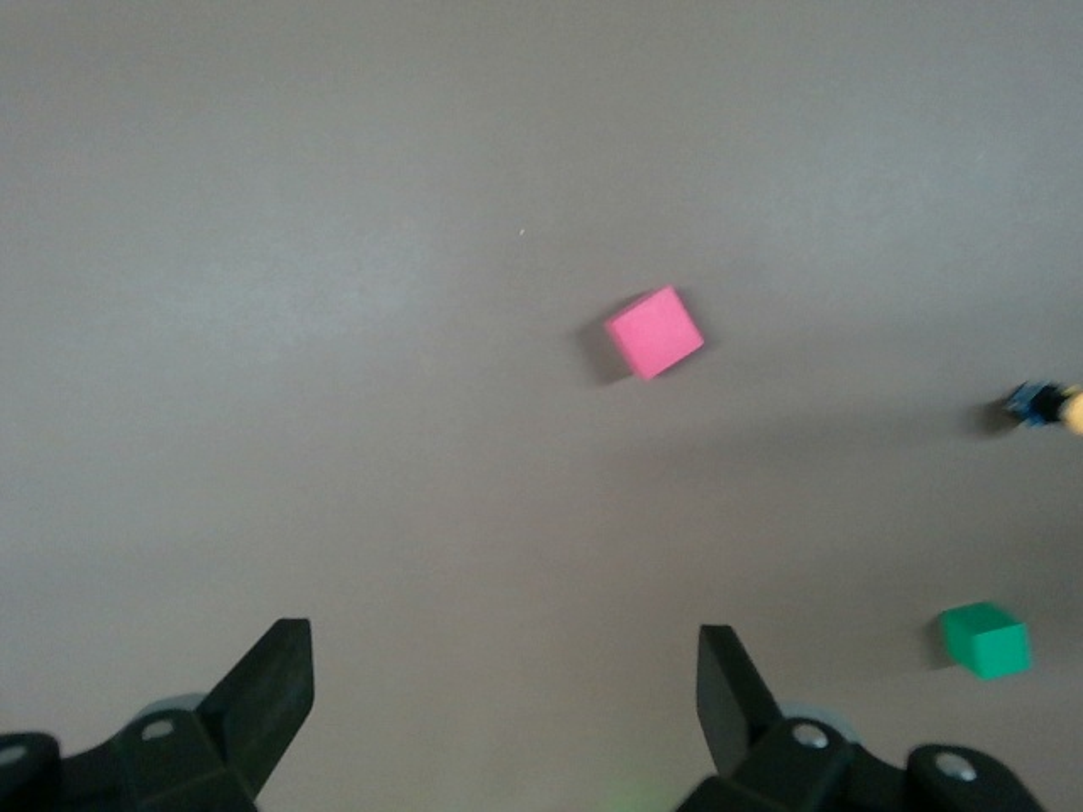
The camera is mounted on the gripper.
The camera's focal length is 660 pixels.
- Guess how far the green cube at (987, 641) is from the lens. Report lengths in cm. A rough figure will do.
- 63 centimetres
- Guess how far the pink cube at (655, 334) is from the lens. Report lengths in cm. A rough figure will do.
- 56 centimetres
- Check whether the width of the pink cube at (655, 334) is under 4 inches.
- Yes
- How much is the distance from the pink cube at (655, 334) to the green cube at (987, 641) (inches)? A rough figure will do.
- 18 inches
